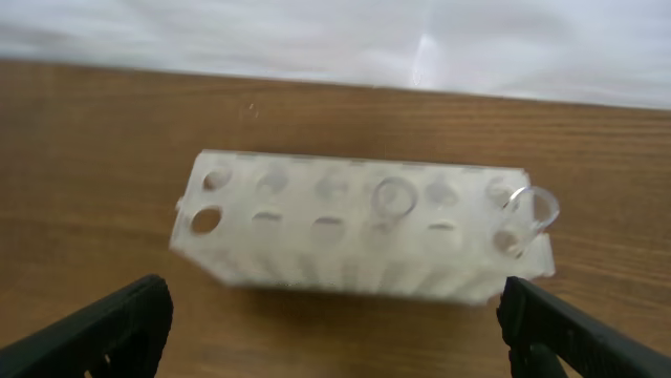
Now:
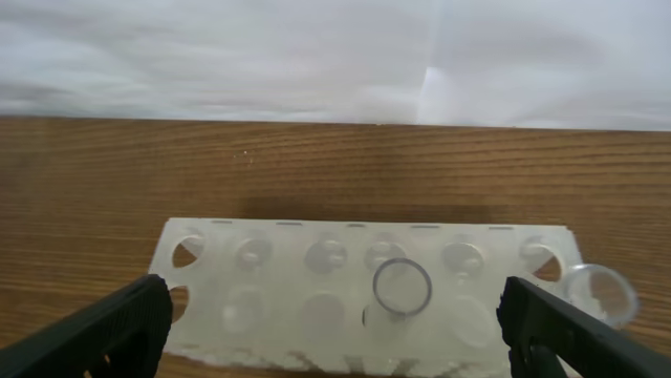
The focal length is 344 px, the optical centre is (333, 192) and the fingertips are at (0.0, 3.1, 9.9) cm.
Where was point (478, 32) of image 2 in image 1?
[469, 6]
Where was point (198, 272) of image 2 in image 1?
[227, 195]
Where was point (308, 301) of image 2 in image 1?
[317, 221]
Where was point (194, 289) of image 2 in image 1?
[224, 207]
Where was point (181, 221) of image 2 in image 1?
[211, 154]
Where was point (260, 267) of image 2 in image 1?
[278, 192]
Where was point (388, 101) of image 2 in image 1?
[385, 65]
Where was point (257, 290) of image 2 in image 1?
[275, 211]
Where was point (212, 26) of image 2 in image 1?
out of view
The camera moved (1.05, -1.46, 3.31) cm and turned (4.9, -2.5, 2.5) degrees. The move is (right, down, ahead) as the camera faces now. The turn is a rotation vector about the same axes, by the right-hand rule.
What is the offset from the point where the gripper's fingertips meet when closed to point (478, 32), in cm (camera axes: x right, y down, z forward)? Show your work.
In image 1: (469, 6)
Lens distortion: small
Corrected for the turn = (469, 6) rotated by (-4.9, 2.5, -2.5) degrees = (473, 34)
Disparity in x = 473 - 478 = -5 px, too small to triangulate
Depth by eye: about 22.2 cm
Right of the camera = (x - centre x) * depth / focal length = (478 - 333) * 22.2 / 344 = 9.4 cm
Down from the camera = (y - centre y) * depth / focal length = (32 - 192) * 22.2 / 344 = -10.3 cm
Offset = (right, down, depth) - fingertips = (9.4, -10.3, 22.2) - (0.0, 3.1, 9.9) = (9.4, -13.4, 12.3) cm
Between the fingers? no
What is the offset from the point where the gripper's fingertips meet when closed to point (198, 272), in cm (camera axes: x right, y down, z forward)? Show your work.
In image 1: (227, 195)
Lens distortion: small
Corrected for the turn = (227, 195) rotated by (-4.9, 2.5, -2.5) degrees = (244, 229)
Disparity in x = 244 - 198 = 46 px
Pixels from centre = 244 - 333 = -89 px
Depth = (focal length * move right - pixels from centre * move ahead) / disparity = (344 * 1.05 - (-89) * 3.31) / 46 = (361.2 - (-294.59)) / 46 = 655.79 / 46 = 14.3 cm
Right of the camera = (x - centre x) * depth / focal length = (198 - 333) * 14.3 / 344 = -5.6 cm
Down from the camera = (y - centre y) * depth / focal length = (272 - 192) * 14.3 / 344 = 3.3 cm
Offset = (right, down, depth) - fingertips = (-5.6, 3.3, 14.3) - (0.0, 3.1, 9.9) = (-5.6, 0.2, 4.4) cm
Between the fingers? no
